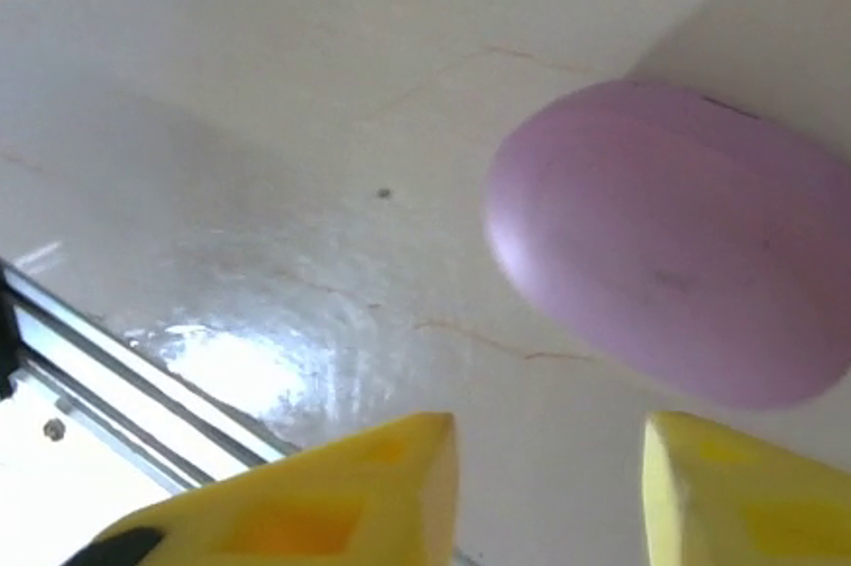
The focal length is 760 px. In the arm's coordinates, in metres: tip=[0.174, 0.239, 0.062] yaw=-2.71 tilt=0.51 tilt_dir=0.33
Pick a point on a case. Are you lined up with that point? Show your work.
Case: at (685, 243)
Where the gripper would land: (637, 339)
Gap right in the image: about 0.006 m
Gap up in the image: about 0.018 m
Image right, in the arm's axes = (cos(yaw), sin(yaw)) = (cos(-2.71), sin(-2.71)) = (-0.908, -0.418)
Image up, in the arm's axes = (-sin(yaw), cos(yaw)) = (0.418, -0.908)
Move = gap right * image right + gap up * image up = 0.006 * (-0.908, -0.418) + 0.018 * (0.418, -0.908) = (0.002, -0.019) m
Goal = tip + move = (0.174, 0.239) + (0.002, -0.019) = (0.176, 0.220) m
Distance to move = sqrt(0.002^2 + (-0.019)^2) = 0.019 m
Lined up (within 0.02 m)? 0.019 < 0.02, so yes
